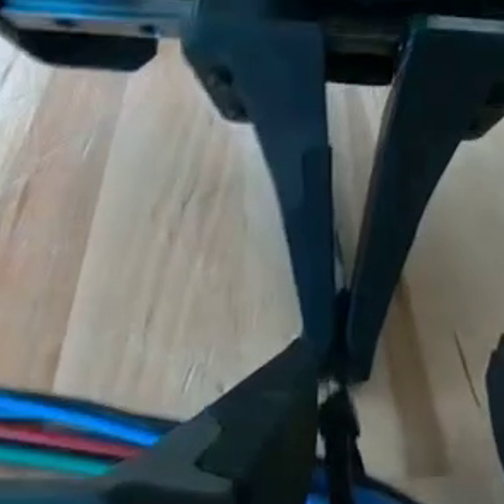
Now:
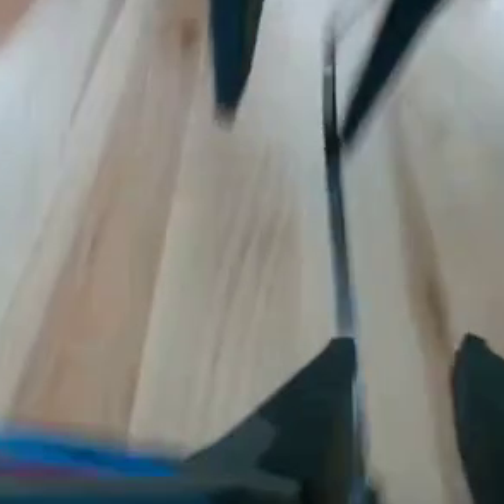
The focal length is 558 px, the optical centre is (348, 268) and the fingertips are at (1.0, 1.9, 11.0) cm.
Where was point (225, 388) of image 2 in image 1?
[156, 359]
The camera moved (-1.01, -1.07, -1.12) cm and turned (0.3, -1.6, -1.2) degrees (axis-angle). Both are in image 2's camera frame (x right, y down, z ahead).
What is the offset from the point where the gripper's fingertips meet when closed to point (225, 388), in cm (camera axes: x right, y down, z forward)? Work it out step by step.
Same point in image 1: (156, 359)
Lens distortion: small
Without the rotation = (156, 359) rotated by (-0.3, 1.6, 1.2) degrees = (171, 357)
Shift in x = 171 − 225 = -54 px
Pixels from centre = 171 − 348 = -177 px
Depth = (focal length × move right − pixels from centre × move ahead) ÷ shift = (558 × (-1.01) − (-177) × (-1.12)) ÷ (-54) = (-563.58 − 198.24) ÷ (-54) = -761.82 ÷ (-54) = 14.1 cm
Right of the camera = (x − centre x) × depth ÷ focal length = (225 − 348) × 14.1 ÷ 558 = -3.1 cm
Down from the camera = (y − centre y) × depth ÷ focal length = (388 − 268) × 14.1 ÷ 558 = 3.0 cm
From the fingertips = (right, down, depth) − fingertips = (-3.1, 3.0, 14.1) − (1.0, 1.9, 11.0) = (-4.1, 1.1, 3.1) cm
Between the fingers? no
